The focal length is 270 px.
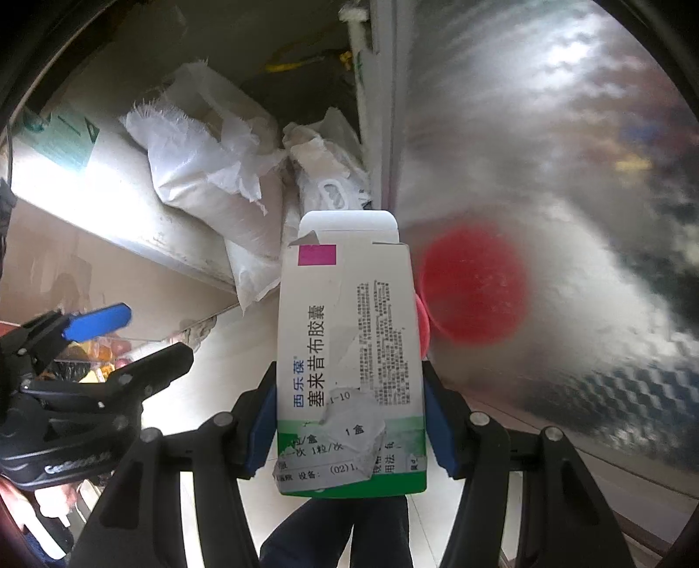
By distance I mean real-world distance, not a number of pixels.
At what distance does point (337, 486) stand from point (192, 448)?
51mm

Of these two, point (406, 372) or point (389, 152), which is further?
point (389, 152)

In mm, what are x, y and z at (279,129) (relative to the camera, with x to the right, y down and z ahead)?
(-108, -265, 359)

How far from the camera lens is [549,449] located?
0.169 feet

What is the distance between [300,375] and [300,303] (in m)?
0.03

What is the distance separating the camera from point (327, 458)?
81mm

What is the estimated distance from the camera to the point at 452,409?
78 mm

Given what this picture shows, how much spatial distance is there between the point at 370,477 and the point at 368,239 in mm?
97

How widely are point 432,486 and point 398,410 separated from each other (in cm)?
70.7

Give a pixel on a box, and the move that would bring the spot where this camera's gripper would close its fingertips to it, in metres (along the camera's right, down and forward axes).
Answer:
[350, 341], offset (0.000, -0.019, -0.030)

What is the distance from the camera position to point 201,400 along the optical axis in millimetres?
720

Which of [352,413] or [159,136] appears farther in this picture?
[159,136]

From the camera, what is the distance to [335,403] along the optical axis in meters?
0.09

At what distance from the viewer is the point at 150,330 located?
1.818 ft

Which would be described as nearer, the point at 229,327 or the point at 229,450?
the point at 229,450

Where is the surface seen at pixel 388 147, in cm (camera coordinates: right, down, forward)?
(4.1, -14.7, 23.7)

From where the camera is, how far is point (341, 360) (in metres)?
0.10

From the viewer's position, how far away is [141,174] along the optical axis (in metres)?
0.28
